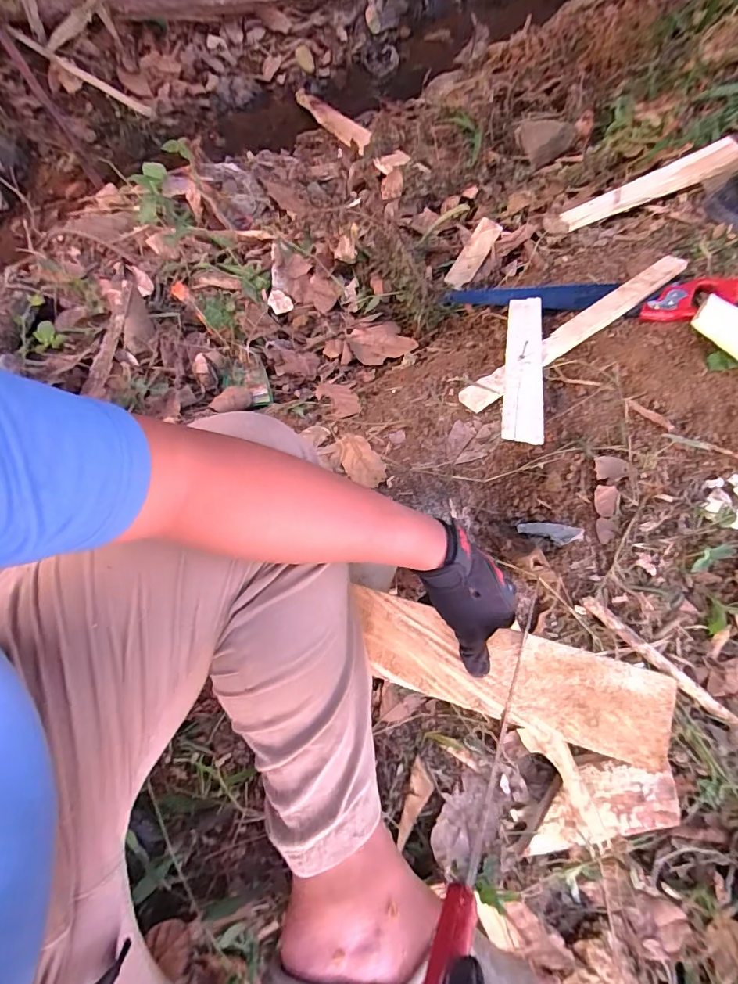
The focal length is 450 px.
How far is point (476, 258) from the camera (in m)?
0.980
